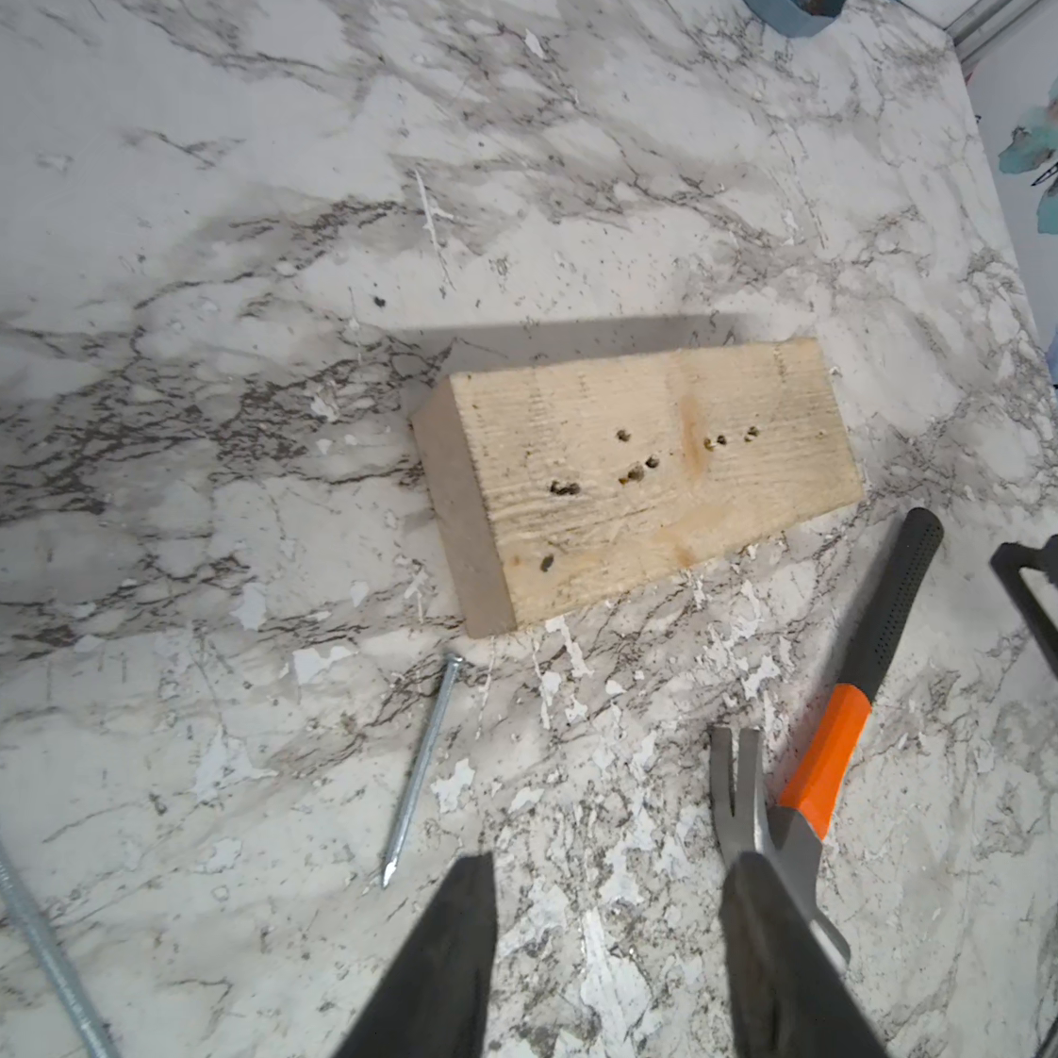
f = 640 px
[INFO] the wooden block breadth: 78 mm.
[INFO] the wooden block depth value: 225 mm.
